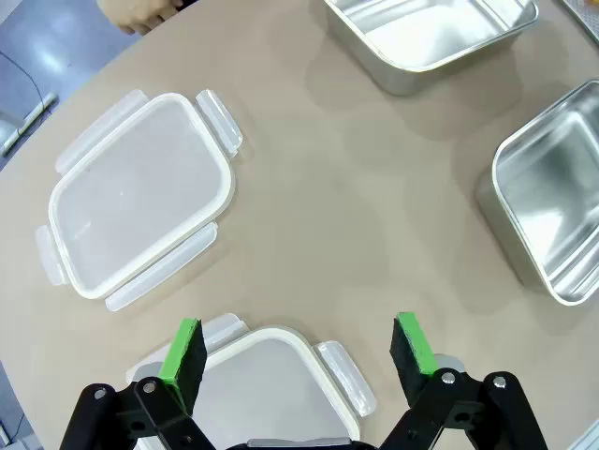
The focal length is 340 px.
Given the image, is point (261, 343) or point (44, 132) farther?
point (44, 132)

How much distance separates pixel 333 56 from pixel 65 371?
1.305 feet

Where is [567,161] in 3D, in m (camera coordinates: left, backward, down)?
(-0.242, -0.234, -0.062)

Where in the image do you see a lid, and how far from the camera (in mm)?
(272, 384), 242 mm

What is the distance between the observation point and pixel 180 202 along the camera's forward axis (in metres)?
0.263

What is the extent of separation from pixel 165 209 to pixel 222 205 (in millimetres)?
51

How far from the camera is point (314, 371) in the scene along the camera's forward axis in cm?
23.8

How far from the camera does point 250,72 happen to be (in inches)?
10.89

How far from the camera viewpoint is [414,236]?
24.6 cm

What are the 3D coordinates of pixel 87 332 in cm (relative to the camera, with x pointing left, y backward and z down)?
(19.9, -26.6, 9.6)

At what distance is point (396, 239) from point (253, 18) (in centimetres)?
24.6

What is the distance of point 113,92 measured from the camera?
29.3 cm

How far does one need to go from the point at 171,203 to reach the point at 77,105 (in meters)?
0.184

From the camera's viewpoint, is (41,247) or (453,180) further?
(41,247)

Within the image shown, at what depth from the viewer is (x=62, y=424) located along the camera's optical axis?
0.259m

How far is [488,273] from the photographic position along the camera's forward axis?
0.774 feet

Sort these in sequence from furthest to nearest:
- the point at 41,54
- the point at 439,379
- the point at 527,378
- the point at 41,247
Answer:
the point at 41,54
the point at 41,247
the point at 527,378
the point at 439,379

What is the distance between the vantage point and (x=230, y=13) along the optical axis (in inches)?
11.37
